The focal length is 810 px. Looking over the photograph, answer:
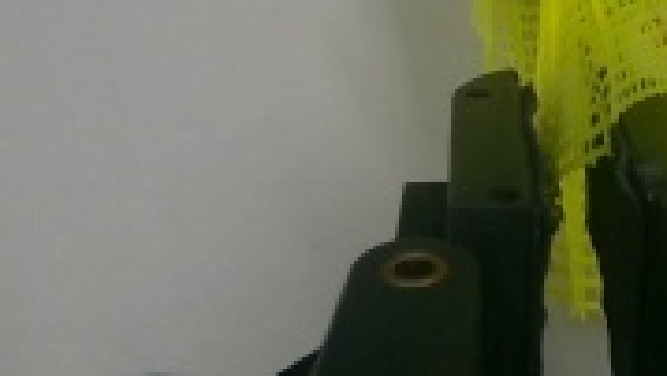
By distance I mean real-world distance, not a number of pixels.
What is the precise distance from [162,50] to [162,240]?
3.5 cm

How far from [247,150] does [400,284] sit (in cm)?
7.3

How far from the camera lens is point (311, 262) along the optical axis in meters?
0.13

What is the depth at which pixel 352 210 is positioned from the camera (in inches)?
5.16

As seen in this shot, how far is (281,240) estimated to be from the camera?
130 mm

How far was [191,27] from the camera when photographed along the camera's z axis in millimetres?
147

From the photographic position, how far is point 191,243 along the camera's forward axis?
0.428 feet

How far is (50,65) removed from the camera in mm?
145

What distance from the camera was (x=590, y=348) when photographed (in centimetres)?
11.1

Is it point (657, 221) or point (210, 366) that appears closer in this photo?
point (657, 221)

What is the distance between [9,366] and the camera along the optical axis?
12.5 centimetres

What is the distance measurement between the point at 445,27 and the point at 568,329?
0.06 m

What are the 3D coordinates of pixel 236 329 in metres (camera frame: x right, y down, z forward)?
(-0.013, 0.020, 0.125)

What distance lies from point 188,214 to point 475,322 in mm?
77

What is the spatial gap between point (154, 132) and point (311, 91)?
2.6 cm

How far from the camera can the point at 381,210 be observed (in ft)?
0.43

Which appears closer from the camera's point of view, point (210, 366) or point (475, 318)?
point (475, 318)

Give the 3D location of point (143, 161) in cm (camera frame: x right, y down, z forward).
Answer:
(-2.9, -0.5, 13.7)

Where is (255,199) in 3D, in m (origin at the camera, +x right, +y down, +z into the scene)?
(-0.012, 0.001, 0.133)

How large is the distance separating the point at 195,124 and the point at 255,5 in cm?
2.6
